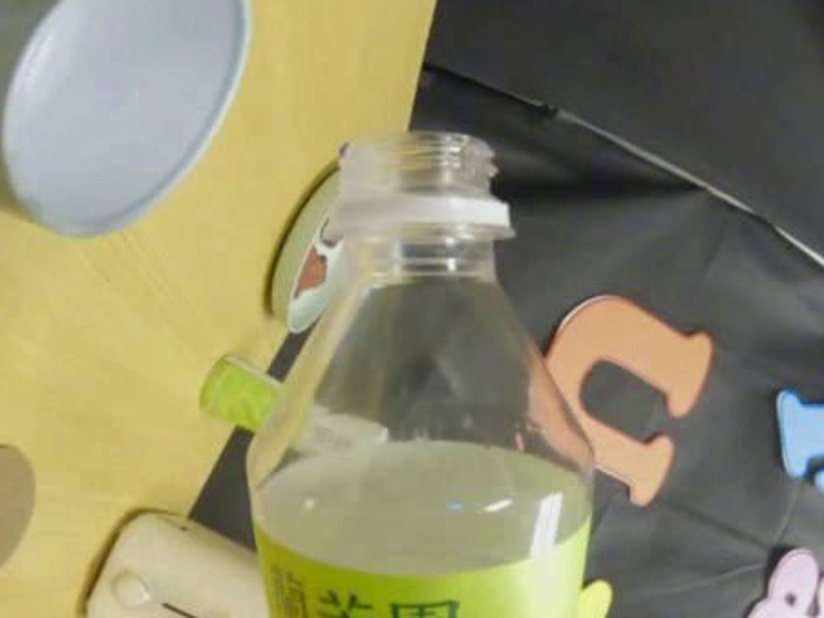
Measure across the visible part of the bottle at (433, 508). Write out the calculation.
True span ≈ 5.8 cm
Edge pixels: (255, 532), (589, 487)
Span in the image = √((589 − 255)² + (532 − 487)²) = 337 px
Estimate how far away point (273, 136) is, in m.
0.455
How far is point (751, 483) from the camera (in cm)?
93.4
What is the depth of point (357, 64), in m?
0.524
